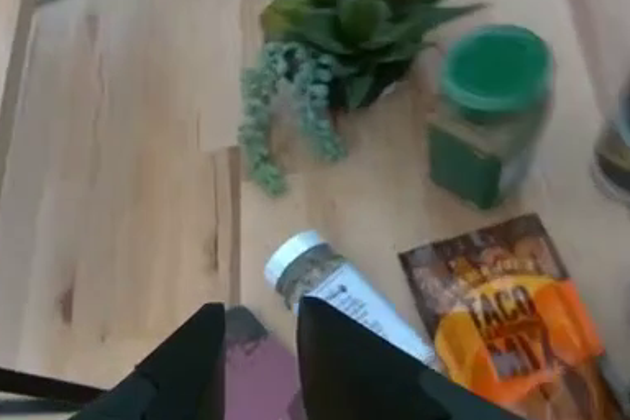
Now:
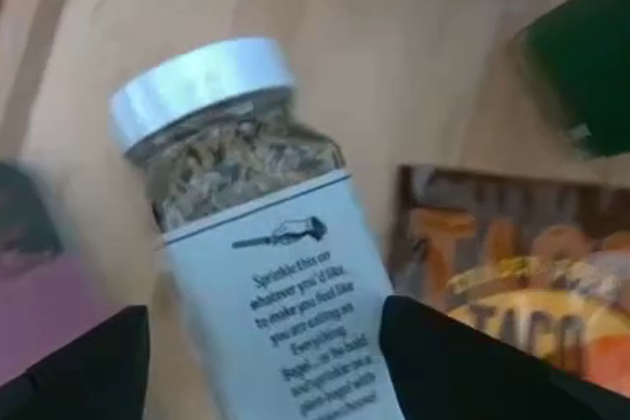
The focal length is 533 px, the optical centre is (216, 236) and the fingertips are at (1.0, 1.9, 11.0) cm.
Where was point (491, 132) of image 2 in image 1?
[441, 220]
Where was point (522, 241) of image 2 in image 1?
[473, 261]
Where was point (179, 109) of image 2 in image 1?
[285, 265]
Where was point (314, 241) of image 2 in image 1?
[344, 293]
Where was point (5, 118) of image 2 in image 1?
[231, 293]
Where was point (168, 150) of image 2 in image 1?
[286, 283]
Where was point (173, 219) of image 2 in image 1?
[295, 306]
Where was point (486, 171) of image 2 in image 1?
[443, 239]
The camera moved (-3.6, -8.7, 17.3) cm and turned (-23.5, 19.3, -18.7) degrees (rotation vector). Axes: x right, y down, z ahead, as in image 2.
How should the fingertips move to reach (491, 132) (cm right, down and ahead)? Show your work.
In image 1: (441, 220)
Lens distortion: small
With the camera's turn undone = (441, 220) rotated by (23.5, -19.3, 18.7) degrees = (288, 45)
Disparity in x = 288 − 491 = -203 px
Pixels from centre = 288 − 216 = 72 px
Depth = (focal length × move right − pixels from centre × move ahead) / disparity = (533 × (-3.6) − 72 × 17.3) / (-203) = (-1918.8 − 1245.6) / (-203) = -3164.4 / (-203) = 15.6 cm
Right of the camera = (x − centre x) × depth / focal length = (491 − 216) × 15.6 / 533 = 8.0 cm
Down from the camera = (y − centre y) × depth / focal length = (132 − 236) × 15.6 / 533 = -3.0 cm
Offset = (right, down, depth) − fingertips = (8.0, -3.0, 15.6) − (1.0, 1.9, 11.0) = (7.0, -4.9, 4.6) cm
Is that point where the fingertips would close? no
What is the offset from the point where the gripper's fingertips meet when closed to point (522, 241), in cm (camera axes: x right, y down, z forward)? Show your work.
In image 1: (473, 261)
Lens distortion: small
With the camera's turn undone = (473, 261) rotated by (23.5, -19.3, 18.7) degrees = (298, 95)
Disparity in x = 298 − 522 = -224 px
Pixels from centre = 298 − 216 = 82 px
Depth = (focal length × move right − pixels from centre × move ahead) / disparity = (533 × (-3.6) − 82 × 17.3) / (-224) = (-1918.8 − 1418.6) / (-224) = -3337.4 / (-224) = 14.9 cm
Right of the camera = (x − centre x) × depth / focal length = (522 − 216) × 14.9 / 533 = 8.6 cm
Down from the camera = (y − centre y) × depth / focal length = (241 − 236) × 14.9 / 533 = 0.1 cm
Offset = (right, down, depth) − fingertips = (8.6, 0.1, 14.9) − (1.0, 1.9, 11.0) = (7.6, -1.8, 3.9) cm
Is that point where the fingertips would close? no
